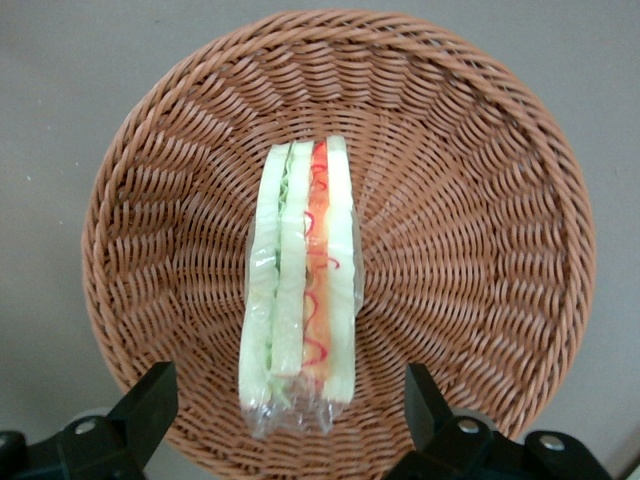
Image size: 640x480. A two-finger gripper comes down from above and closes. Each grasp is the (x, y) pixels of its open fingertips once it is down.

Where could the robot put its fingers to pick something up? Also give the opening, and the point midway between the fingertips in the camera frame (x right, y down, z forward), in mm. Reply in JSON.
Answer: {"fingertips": [[210, 278], [398, 273]], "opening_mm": 87, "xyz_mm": [-9, 14, 179]}

